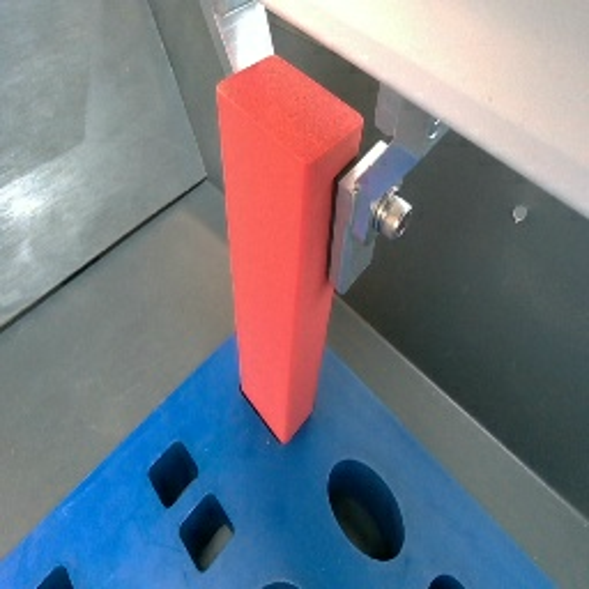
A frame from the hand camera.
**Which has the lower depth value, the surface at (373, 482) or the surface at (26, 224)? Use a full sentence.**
In the comparison between the surface at (373, 482) and the surface at (26, 224), the closer to the camera is the surface at (373, 482).

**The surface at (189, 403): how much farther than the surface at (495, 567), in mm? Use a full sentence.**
The depth of the surface at (189, 403) minus the depth of the surface at (495, 567) comes out to 48mm.

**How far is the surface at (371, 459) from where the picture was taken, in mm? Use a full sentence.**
The surface at (371, 459) sits 207mm from the camera.

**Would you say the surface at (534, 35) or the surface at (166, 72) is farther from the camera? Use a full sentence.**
Between the surface at (534, 35) and the surface at (166, 72), the object deeper in the scene is the surface at (166, 72).

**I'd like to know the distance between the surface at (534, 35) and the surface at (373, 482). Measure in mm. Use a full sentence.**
The surface at (534, 35) and the surface at (373, 482) sit about 191mm from each other.

